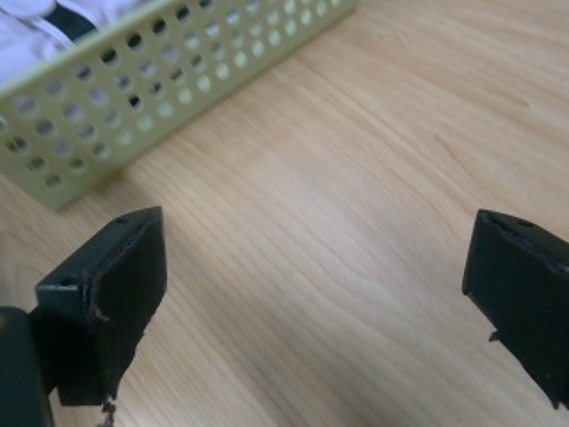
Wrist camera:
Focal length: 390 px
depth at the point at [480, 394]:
6 in
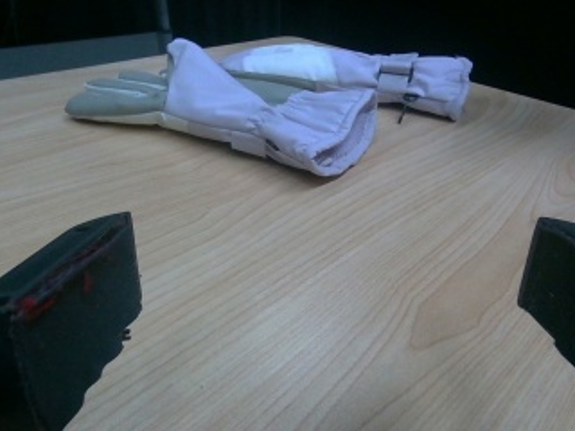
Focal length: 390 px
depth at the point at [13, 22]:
30 in
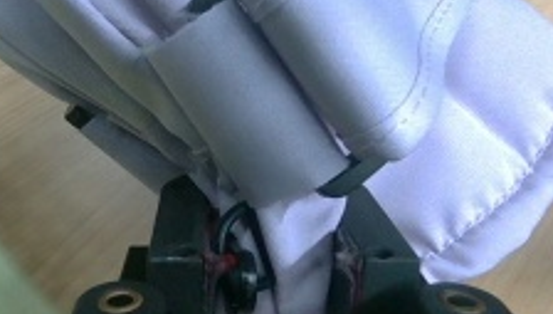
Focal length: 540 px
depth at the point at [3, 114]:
10 in
